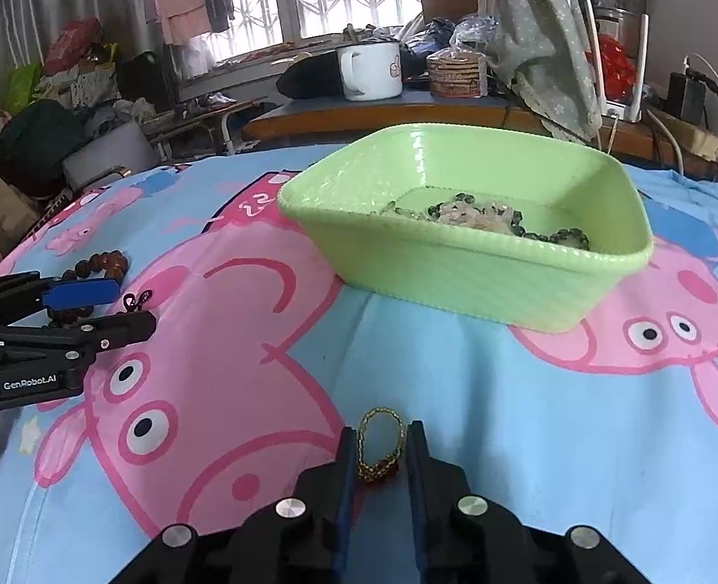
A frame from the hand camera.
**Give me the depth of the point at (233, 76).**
69.3 in from the camera.

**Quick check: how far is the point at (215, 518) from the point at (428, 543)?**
Close to 3.2 in.

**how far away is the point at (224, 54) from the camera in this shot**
71.0 in.

